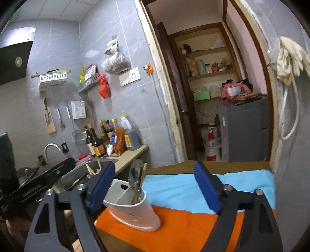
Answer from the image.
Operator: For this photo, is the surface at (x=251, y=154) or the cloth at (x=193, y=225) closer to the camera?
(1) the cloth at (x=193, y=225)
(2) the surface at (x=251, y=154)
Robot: 1
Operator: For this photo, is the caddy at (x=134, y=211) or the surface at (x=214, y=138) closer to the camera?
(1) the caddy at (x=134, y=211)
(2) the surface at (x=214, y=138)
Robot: 1
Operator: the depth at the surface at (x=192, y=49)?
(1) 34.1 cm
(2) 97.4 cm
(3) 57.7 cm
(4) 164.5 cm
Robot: 4
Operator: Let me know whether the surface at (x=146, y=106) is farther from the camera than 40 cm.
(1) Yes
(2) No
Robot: 1
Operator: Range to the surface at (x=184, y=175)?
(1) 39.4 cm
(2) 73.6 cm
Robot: 1
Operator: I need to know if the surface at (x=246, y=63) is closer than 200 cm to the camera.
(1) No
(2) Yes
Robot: 2
